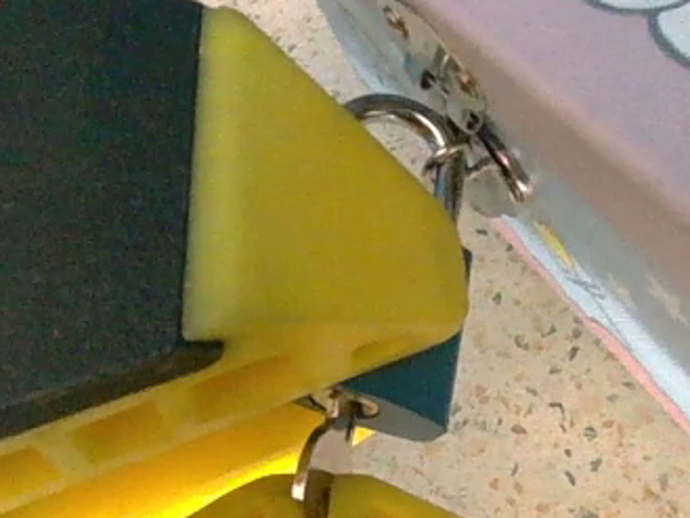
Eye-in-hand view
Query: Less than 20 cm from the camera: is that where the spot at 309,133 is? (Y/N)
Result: Y
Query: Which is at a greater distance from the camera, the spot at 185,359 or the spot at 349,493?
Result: spot at 349,493
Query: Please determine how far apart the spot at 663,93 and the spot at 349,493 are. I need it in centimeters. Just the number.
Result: 5.0
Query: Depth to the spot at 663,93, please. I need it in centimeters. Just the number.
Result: 7.3
